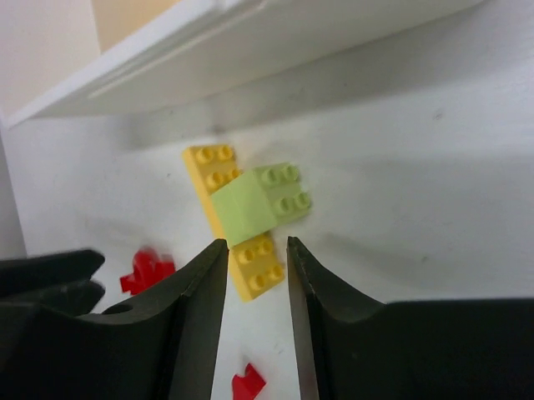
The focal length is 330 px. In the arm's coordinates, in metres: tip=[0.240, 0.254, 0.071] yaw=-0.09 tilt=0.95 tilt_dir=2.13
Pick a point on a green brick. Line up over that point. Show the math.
Green brick: at (264, 199)
Where the gripper would land: (313, 225)
Offset right in the picture ~ -0.008 m
Offset up in the picture ~ 0.017 m
Picture right, in the arm's axes = (cos(yaw), sin(yaw)) = (cos(-0.09), sin(-0.09)) = (0.996, -0.090)
Picture up, in the arm's axes = (-sin(yaw), cos(yaw)) = (0.090, 0.996)
Move = offset right * picture right + offset up * picture up = -0.008 * (0.996, -0.090) + 0.017 * (0.090, 0.996) = (-0.006, 0.018) m
Goal = tip + move = (0.240, 0.254) + (-0.006, 0.018) = (0.234, 0.272) m
Length of the move = sqrt((-0.006)**2 + 0.018**2) = 0.019 m
Lined up before moving (within 0.02 m)? 0.019 < 0.02, so yes
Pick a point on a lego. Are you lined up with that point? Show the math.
Lego: at (247, 387)
Where the gripper would land: (313, 225)
Offset right in the picture ~ -0.048 m
Offset up in the picture ~ -0.124 m
Picture right, in the arm's axes = (cos(yaw), sin(yaw)) = (cos(-0.09), sin(-0.09)) = (0.996, -0.090)
Picture up, in the arm's axes = (-sin(yaw), cos(yaw)) = (0.090, 0.996)
Move = offset right * picture right + offset up * picture up = -0.048 * (0.996, -0.090) + (-0.124) * (0.090, 0.996) = (-0.059, -0.119) m
Goal = tip + move = (0.240, 0.254) + (-0.059, -0.119) = (0.181, 0.135) m
Length of the move = sqrt((-0.059)**2 + (-0.119)**2) = 0.133 m
Lined up (within 0.02 m)? 0.133 >= 0.02, so no
